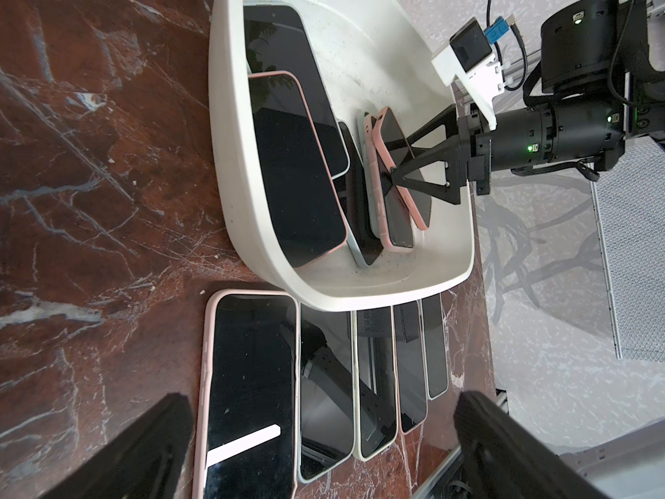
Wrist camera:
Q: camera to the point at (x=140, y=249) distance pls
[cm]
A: approx. 16.6 centimeters
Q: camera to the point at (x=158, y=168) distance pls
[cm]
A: approx. 17.8 centimeters
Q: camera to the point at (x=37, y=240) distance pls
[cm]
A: approx. 13.3 centimeters
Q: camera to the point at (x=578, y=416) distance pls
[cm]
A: approx. 61.0 centimeters
